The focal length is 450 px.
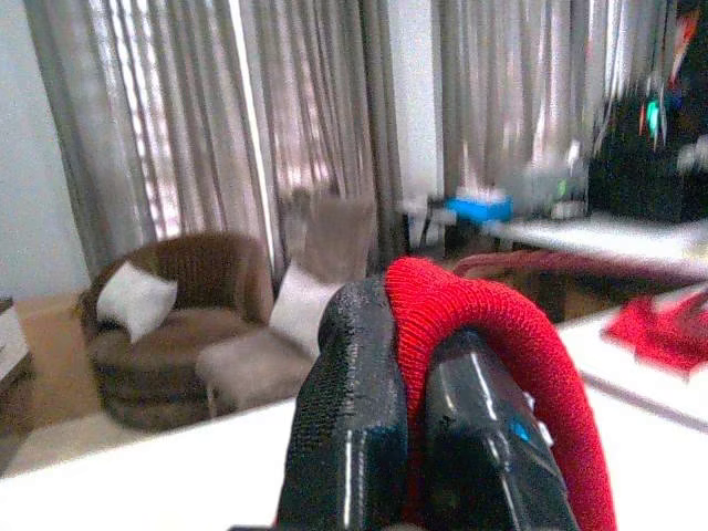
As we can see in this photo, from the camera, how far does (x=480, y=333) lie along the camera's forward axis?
74 mm

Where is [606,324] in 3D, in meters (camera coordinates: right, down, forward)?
(0.422, 0.096, 0.763)

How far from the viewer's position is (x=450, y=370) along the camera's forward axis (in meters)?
0.065

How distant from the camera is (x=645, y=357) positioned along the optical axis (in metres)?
0.657

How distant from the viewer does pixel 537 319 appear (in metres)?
0.074

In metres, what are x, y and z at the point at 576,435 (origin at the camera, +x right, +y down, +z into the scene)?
(0.039, 0.030, 0.081)

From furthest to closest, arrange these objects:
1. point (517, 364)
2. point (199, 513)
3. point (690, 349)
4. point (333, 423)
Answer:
point (690, 349) → point (199, 513) → point (517, 364) → point (333, 423)

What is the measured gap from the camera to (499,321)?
7.3 cm

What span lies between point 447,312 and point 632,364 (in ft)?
2.325

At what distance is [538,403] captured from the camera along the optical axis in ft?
0.261

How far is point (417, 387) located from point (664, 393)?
65.5 centimetres

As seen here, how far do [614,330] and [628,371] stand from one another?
11.7 cm

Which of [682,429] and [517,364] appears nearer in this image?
[517,364]

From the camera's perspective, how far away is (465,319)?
71 millimetres

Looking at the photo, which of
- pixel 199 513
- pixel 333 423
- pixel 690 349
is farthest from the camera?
pixel 690 349

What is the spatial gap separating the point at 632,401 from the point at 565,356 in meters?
0.601

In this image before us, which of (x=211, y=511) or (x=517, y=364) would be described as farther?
(x=211, y=511)

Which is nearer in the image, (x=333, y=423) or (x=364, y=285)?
(x=333, y=423)

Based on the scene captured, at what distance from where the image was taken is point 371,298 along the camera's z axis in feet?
0.258

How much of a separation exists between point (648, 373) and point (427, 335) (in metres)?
0.694

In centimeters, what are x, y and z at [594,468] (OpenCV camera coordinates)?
(4.4, 3.7, 8.3)

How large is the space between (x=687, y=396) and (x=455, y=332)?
0.651m

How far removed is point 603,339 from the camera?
28.87 inches
